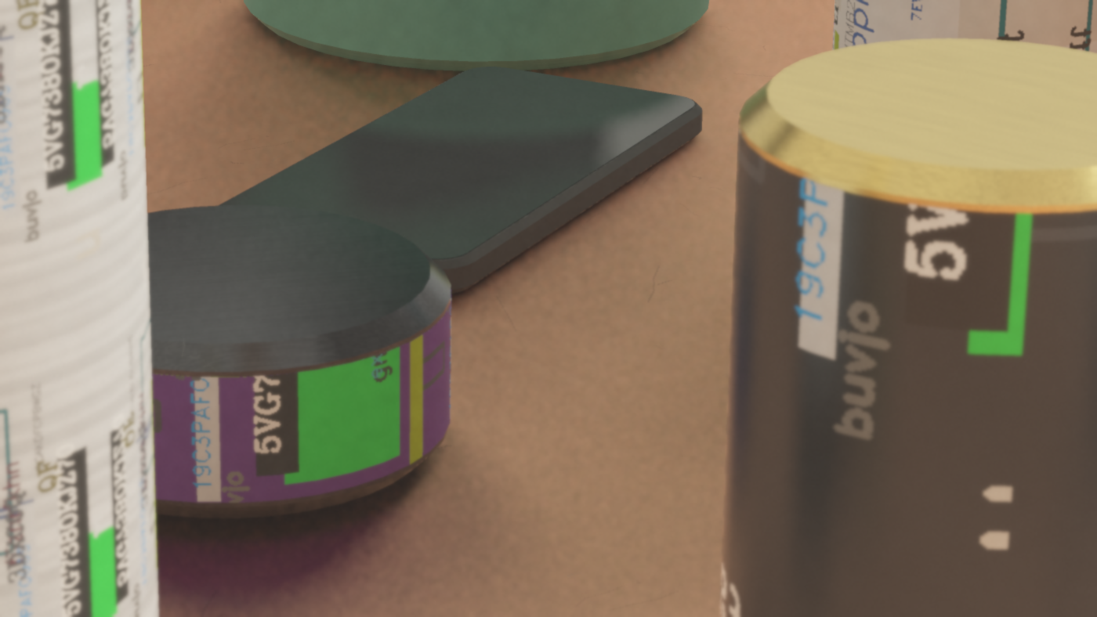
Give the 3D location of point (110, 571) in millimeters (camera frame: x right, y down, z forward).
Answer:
(-60, 36, 451)

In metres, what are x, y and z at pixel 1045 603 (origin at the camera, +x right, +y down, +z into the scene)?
(0.073, 0.043, 0.486)

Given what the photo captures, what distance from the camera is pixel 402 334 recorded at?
616 mm

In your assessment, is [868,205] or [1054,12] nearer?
[868,205]

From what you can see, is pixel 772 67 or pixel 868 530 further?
pixel 772 67

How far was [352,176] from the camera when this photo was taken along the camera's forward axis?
77.5cm

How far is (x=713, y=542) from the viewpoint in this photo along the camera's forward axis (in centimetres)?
60.8

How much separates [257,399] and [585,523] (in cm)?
6.6

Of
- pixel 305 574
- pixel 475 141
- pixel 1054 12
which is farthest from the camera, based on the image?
pixel 475 141

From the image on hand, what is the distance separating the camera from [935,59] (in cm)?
51.6

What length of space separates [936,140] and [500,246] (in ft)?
0.88

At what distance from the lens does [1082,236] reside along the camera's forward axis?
46.6 cm

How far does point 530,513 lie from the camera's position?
2.030ft

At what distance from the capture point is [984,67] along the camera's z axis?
51.2 cm

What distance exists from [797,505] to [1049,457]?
0.129ft

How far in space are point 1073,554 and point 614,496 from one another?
15.6 centimetres

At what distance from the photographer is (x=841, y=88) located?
500mm
